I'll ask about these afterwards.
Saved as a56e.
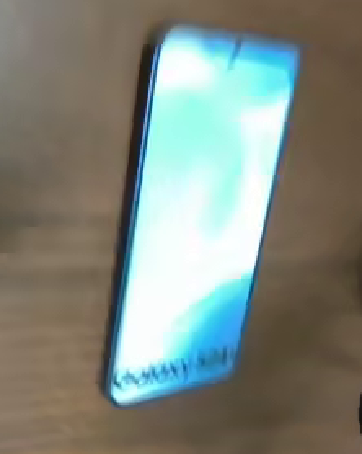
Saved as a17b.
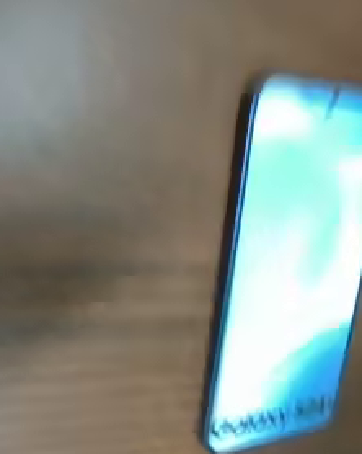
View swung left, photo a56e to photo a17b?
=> Yes
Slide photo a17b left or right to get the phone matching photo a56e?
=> Left
